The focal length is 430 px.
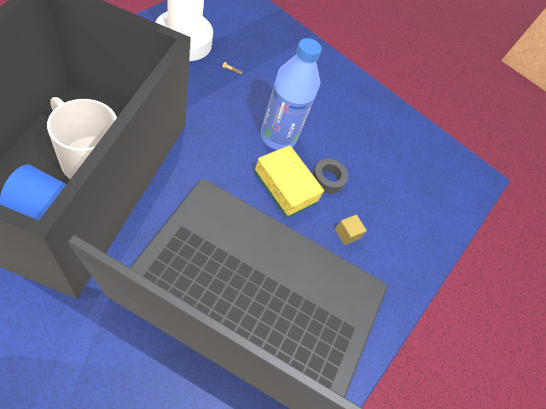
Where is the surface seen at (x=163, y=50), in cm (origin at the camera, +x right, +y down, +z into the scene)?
(-13.8, -19.5, 54.7)

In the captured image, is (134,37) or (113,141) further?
(134,37)

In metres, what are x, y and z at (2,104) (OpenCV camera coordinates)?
(-0.337, -0.125, 0.541)

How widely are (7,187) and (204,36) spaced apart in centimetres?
40.3

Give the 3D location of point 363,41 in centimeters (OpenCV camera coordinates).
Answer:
(46.1, -83.0, 220.0)

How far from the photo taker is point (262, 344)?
0.522 metres

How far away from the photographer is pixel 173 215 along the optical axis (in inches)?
22.94

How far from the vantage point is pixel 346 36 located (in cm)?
219.1

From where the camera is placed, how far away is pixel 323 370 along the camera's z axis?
0.522m

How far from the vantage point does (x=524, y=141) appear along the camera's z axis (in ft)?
6.815

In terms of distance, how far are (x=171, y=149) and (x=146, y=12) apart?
0.309 m

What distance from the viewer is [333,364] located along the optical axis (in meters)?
0.529

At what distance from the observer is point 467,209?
2.343ft

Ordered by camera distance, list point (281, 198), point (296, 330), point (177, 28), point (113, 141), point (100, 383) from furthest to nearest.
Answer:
point (177, 28) → point (281, 198) → point (296, 330) → point (100, 383) → point (113, 141)

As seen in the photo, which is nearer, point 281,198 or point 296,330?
point 296,330

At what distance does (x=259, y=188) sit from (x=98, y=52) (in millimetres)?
290

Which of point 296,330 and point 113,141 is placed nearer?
point 113,141

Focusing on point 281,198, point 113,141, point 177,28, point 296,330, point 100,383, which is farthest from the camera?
point 177,28

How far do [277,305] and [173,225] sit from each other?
173 mm

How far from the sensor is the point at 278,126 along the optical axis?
0.646 m

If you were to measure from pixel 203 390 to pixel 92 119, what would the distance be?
381mm

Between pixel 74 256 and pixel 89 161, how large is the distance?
0.351 ft

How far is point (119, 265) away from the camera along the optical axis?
13.68 inches
